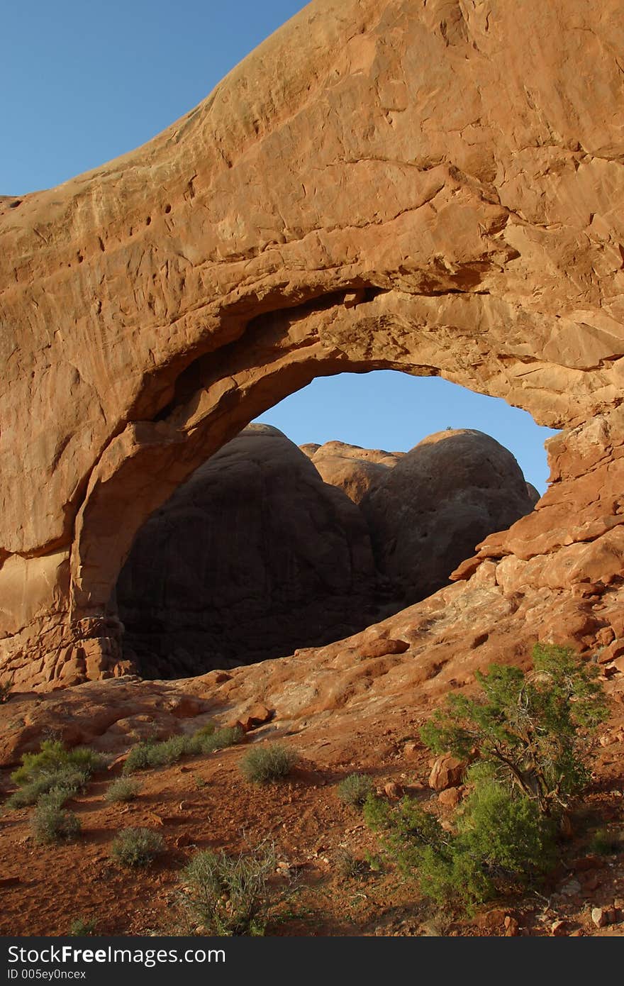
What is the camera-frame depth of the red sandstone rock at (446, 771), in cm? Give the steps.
Opposite edges: (446, 754), (446, 789)
Actual size across the view ≈ 27.6 cm
Size in the image = 789 - 754 = 35 px
Focal length ≈ 860 px
Distance from the camera = focal length × actual size / size in the image = 860 × 27.6 / 35 = 678.2 cm
